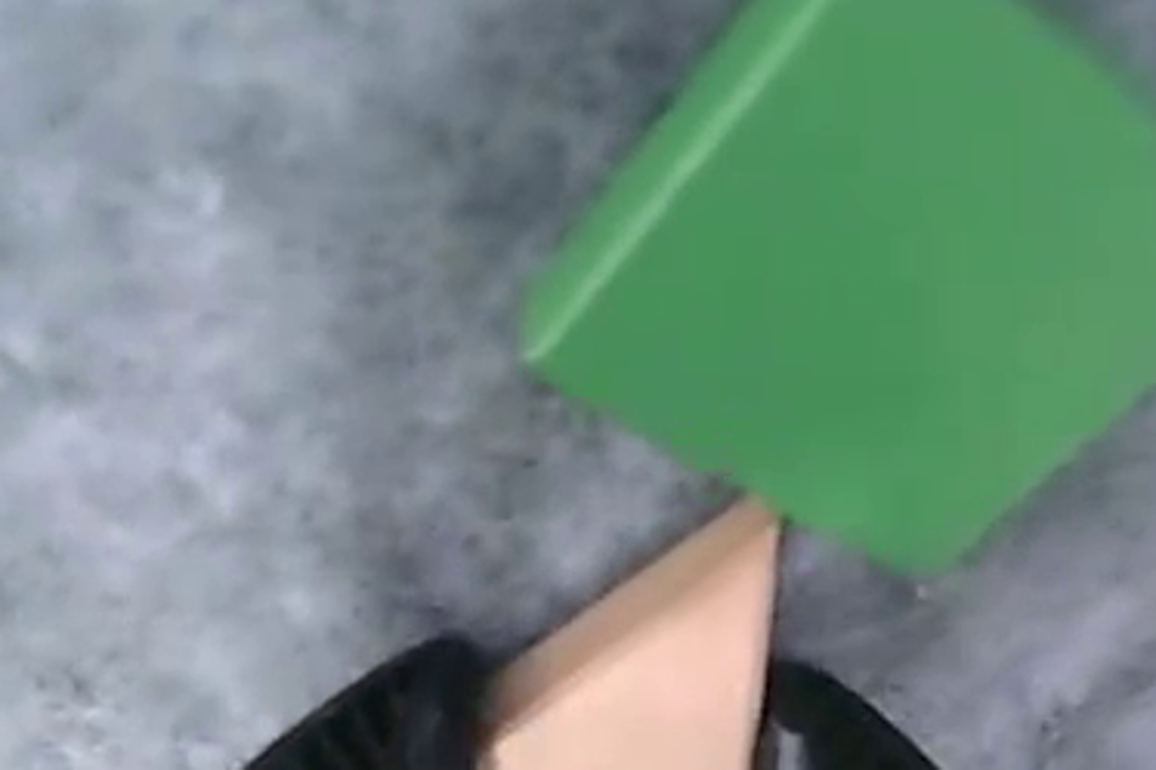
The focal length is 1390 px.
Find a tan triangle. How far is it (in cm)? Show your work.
Position in the image: (647, 725)
Edges: (489, 702), (756, 732)
Apparent size = sqrt((756 - 489)**2 + (732 - 702)**2) = 269 px
True size ~ 2.2 cm
Distance = focal length * true size / apparent size = 1390 * 2.2 / 269 = 11.4 cm
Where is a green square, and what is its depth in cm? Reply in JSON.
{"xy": [919, 307], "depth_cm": 8.9}
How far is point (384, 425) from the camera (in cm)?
10.4
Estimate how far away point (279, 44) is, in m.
0.09
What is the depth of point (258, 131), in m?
0.09
